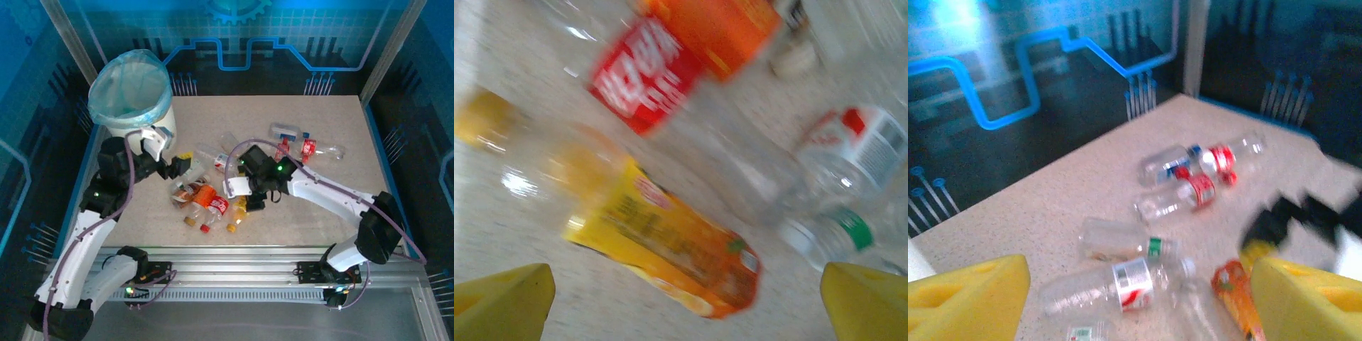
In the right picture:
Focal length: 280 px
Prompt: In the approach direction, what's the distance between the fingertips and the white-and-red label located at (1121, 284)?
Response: About 0.196 m, forward only.

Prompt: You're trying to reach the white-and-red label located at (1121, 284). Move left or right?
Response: That's left.

